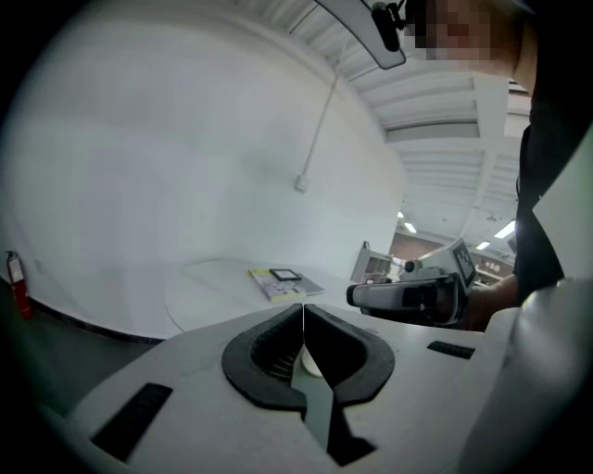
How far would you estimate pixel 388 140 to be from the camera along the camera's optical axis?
4.545 feet

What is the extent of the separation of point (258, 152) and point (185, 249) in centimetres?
67.0

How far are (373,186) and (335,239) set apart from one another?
800 mm

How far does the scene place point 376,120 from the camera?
1.240 m

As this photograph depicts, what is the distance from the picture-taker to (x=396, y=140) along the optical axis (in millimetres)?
1303

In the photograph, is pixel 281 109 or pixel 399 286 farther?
pixel 281 109

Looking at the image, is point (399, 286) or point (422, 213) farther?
point (422, 213)

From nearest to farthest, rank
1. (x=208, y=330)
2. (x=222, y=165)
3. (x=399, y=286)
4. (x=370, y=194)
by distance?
(x=208, y=330)
(x=399, y=286)
(x=222, y=165)
(x=370, y=194)

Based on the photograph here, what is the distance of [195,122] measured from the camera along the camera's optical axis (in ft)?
1.613

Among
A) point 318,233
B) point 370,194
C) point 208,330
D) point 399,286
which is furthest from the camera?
point 370,194

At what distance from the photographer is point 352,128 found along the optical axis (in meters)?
1.058

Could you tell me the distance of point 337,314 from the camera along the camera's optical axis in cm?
9.6

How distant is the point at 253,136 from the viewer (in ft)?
2.199

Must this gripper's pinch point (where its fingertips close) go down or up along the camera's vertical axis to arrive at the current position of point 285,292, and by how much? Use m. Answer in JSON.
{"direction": "down", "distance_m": 0.190}

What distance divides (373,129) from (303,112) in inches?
39.20

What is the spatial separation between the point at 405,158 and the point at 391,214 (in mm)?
963

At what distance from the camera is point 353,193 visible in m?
1.243

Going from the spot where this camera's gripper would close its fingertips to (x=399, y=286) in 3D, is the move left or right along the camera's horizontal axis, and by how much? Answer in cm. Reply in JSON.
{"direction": "right", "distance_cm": 10.1}

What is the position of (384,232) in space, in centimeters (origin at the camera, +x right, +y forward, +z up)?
(121.8, 182.7, 5.9)

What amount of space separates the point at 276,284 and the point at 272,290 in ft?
0.201

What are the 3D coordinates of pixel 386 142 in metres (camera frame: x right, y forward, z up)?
(1.114, 1.404, 1.208)

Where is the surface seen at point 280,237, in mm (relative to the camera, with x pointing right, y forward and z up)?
(-125, 927, -4)

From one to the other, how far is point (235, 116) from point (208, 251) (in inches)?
30.21

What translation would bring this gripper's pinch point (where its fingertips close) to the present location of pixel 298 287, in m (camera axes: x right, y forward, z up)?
(-0.009, 0.559, -0.197)

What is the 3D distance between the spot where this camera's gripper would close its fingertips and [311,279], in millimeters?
801

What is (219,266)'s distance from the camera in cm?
64.2

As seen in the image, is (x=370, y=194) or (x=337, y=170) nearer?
(x=337, y=170)
